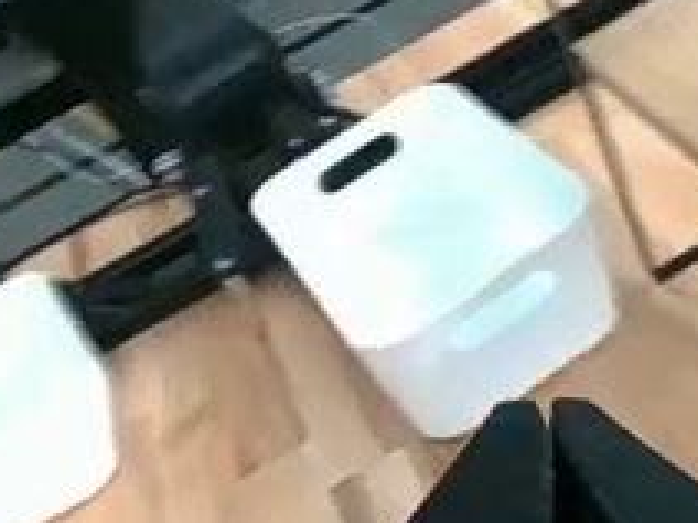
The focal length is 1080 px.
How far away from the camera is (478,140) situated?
0.597 meters

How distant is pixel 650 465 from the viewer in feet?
0.281

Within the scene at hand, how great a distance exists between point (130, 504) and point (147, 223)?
29.0cm

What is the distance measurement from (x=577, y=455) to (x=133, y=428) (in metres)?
0.607

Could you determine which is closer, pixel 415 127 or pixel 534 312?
pixel 534 312

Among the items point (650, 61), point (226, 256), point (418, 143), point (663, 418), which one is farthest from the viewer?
point (226, 256)

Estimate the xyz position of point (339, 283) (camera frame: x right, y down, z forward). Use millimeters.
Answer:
(-4, 11, 564)

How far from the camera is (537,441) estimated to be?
0.092 metres

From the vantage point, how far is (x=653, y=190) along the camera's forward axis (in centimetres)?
61.8

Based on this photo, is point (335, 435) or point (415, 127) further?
point (415, 127)

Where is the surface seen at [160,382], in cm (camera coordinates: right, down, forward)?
(-11.8, 7.7, 69.4)

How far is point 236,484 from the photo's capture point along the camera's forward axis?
59.2 centimetres

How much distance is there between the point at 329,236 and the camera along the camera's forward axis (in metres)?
0.611

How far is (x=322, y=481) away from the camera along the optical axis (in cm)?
56.5

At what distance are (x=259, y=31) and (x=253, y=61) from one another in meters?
0.020

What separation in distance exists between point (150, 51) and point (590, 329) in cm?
30.8

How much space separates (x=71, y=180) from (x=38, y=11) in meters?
1.439

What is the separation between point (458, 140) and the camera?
61.1cm

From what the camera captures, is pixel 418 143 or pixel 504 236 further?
pixel 418 143

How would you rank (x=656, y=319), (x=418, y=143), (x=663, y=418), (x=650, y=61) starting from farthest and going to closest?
(x=418, y=143) > (x=656, y=319) > (x=663, y=418) > (x=650, y=61)

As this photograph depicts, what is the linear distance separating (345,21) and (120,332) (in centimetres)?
236.3

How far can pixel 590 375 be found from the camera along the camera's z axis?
53.4cm

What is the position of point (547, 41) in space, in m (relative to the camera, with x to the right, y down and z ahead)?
(0.146, -0.161, 0.774)
